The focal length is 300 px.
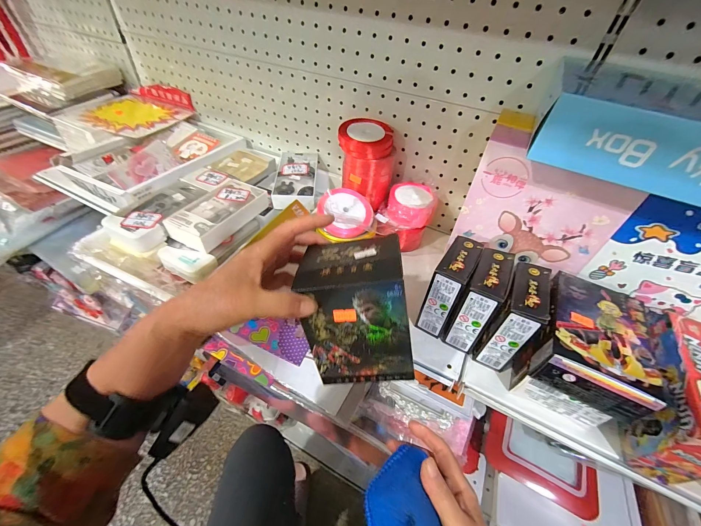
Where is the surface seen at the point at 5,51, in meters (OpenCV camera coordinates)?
(-0.927, -0.569, 0.796)

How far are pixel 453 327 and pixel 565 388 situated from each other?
0.398ft

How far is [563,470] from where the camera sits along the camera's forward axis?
534mm

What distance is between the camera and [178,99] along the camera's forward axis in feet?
2.244

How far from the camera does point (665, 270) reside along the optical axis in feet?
1.067

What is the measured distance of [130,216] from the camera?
430 millimetres

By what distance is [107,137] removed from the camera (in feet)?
1.956

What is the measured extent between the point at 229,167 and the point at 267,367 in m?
0.409

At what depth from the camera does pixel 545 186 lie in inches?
12.90

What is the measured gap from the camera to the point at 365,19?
0.422 metres

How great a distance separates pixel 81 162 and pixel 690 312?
0.947 m

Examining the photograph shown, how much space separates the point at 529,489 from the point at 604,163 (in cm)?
56.7

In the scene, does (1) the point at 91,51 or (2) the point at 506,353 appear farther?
(1) the point at 91,51

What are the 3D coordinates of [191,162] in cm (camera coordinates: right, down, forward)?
(-30.2, -19.0, 56.4)

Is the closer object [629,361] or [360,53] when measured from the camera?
[629,361]

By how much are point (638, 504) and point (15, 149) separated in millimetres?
1556

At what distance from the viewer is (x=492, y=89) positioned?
15.89 inches

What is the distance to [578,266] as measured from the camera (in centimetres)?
36.7

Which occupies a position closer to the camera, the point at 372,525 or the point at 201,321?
the point at 201,321

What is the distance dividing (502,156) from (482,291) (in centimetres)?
15.3

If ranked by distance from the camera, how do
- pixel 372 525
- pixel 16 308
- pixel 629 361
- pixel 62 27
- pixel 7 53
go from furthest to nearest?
pixel 16 308 > pixel 7 53 > pixel 62 27 > pixel 372 525 > pixel 629 361

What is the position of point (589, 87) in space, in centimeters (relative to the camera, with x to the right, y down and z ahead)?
(29.0, -21.3, 35.9)

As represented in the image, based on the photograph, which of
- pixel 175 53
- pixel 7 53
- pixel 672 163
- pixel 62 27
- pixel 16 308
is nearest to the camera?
pixel 672 163
